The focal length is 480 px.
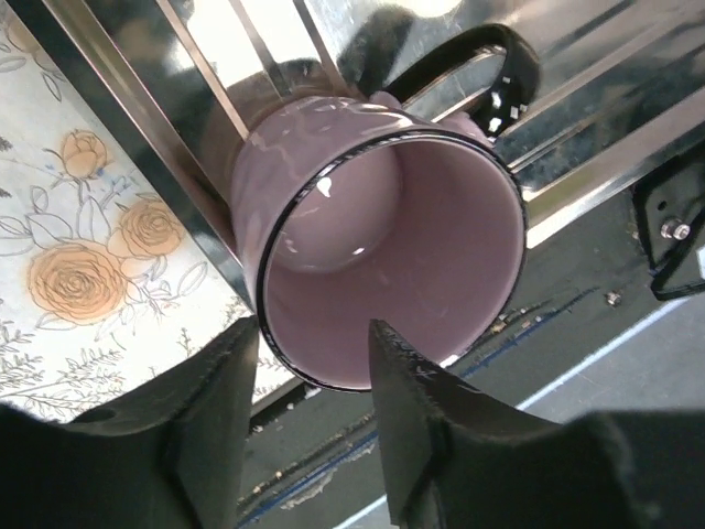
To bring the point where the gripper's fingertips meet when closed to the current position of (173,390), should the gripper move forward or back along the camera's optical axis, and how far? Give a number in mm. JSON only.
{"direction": "back", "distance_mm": 64}

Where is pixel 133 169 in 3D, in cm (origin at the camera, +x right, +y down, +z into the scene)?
(-8.9, -3.9, 18.6)

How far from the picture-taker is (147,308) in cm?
21.4

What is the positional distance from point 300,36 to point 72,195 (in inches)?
4.35

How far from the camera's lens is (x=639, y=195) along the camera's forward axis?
0.285m

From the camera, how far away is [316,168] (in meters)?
0.126

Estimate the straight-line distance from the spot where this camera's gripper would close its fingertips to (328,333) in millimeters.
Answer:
36

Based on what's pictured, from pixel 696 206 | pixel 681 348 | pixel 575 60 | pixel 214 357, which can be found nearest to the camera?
pixel 214 357

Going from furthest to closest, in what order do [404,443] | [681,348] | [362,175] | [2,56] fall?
1. [681,348]
2. [362,175]
3. [2,56]
4. [404,443]

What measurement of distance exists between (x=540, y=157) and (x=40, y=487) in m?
0.259

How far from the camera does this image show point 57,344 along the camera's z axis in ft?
0.679

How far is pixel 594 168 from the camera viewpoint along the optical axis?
266 mm

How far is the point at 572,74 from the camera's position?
9.31 inches

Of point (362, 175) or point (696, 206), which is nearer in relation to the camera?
point (362, 175)

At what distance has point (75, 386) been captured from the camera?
219 millimetres

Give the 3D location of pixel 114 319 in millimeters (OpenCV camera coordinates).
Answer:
(-111, 25, 211)

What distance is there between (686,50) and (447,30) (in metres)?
0.139

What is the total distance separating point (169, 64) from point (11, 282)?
112mm

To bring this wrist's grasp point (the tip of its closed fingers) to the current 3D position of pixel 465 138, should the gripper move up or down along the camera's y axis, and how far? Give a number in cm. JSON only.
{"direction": "up", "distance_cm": 5.7}

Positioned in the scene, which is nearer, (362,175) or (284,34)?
(284,34)

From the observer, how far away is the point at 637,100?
0.846 ft

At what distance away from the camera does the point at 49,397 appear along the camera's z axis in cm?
21.7

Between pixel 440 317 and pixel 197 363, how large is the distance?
0.109 metres

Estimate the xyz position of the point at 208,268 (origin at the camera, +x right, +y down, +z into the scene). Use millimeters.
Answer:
(-67, 2, 217)

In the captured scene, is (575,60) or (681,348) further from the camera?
(681,348)

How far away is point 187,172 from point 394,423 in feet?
0.463

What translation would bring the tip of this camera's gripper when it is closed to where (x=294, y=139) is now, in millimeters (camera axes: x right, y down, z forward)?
(-6, -61, 6)
